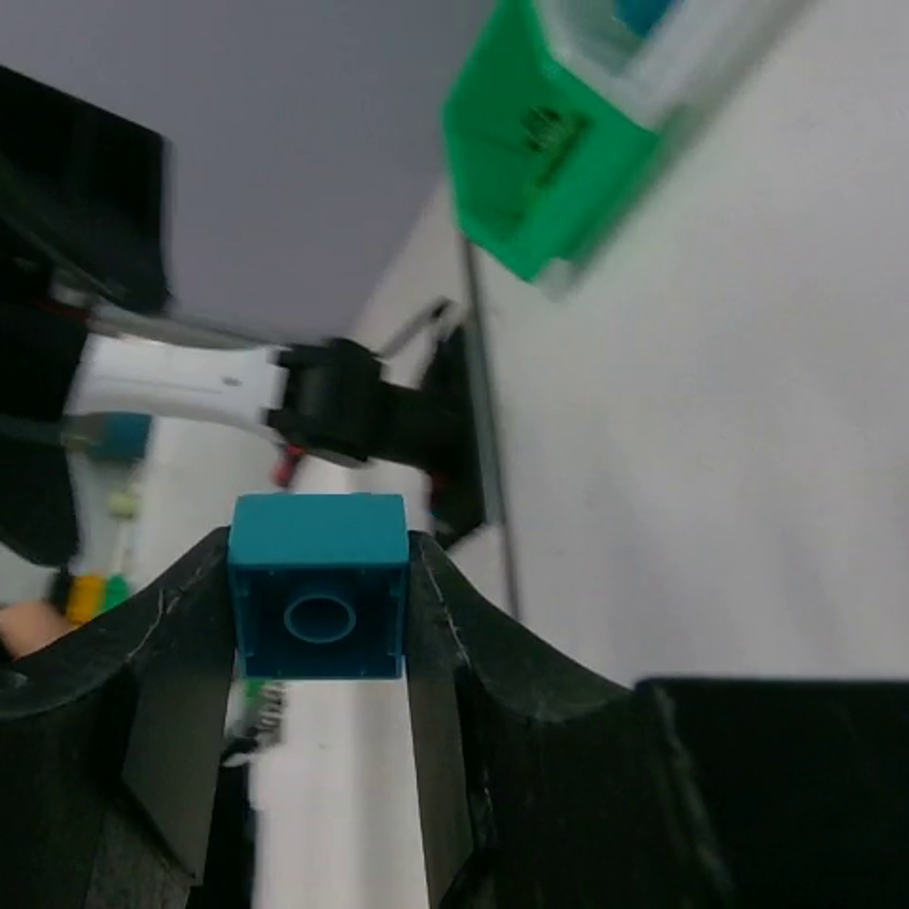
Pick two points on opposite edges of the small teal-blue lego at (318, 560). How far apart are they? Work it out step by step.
True size ≈ 3.5 cm
Edges: (318, 495), (318, 678)
Apparent size = 678 - 495 = 183 px
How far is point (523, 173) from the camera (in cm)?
55.2
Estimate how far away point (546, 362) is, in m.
0.512
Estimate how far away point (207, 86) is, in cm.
68.4
